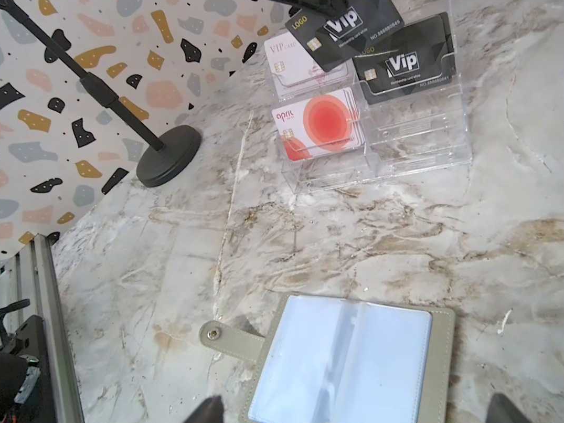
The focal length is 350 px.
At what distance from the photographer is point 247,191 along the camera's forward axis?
0.462 metres

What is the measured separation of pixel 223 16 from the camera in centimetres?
71.8

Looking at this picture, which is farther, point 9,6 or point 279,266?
point 9,6

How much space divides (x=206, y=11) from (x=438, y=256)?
63.4cm

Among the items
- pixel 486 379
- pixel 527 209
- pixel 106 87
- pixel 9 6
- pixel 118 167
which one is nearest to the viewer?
pixel 486 379

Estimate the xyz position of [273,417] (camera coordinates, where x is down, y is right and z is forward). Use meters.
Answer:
(0.147, -0.004, 0.276)

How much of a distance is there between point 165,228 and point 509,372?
1.431ft

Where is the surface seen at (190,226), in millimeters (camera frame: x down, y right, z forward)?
(19, -110, 487)

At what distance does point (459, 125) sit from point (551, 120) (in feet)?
0.271

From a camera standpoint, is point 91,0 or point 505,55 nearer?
point 505,55

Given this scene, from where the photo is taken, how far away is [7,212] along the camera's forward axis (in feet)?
2.262

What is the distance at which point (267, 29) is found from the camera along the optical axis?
0.762m

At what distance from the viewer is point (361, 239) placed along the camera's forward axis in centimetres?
32.4

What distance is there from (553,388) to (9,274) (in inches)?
30.61

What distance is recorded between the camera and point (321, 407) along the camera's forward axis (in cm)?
25.7

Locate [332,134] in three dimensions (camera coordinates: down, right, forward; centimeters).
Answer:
(-7.5, 5.5, 36.5)

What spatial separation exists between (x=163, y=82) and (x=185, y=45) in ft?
0.253

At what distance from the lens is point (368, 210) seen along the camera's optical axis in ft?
1.110

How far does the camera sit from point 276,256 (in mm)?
372

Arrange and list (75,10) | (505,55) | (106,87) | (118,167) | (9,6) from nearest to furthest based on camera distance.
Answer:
(505,55) → (9,6) → (106,87) → (75,10) → (118,167)

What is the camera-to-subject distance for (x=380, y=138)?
0.349 meters

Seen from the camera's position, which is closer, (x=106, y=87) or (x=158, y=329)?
(x=158, y=329)

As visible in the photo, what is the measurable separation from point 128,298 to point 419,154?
14.78 inches
